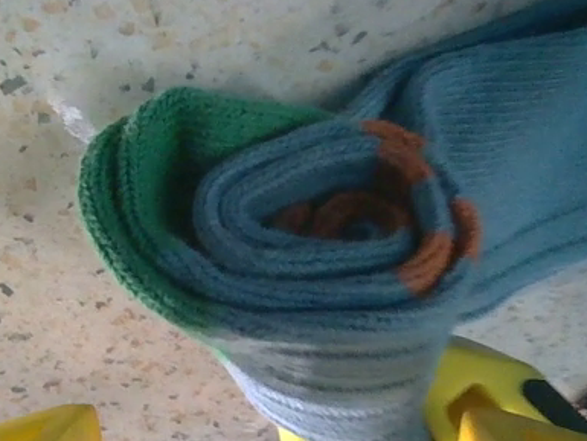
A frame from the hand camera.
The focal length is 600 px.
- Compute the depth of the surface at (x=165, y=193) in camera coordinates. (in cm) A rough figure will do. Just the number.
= 9
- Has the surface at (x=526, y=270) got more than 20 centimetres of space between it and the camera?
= no
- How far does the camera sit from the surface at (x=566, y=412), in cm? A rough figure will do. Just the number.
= 12
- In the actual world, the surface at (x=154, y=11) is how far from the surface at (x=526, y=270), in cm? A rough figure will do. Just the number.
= 11
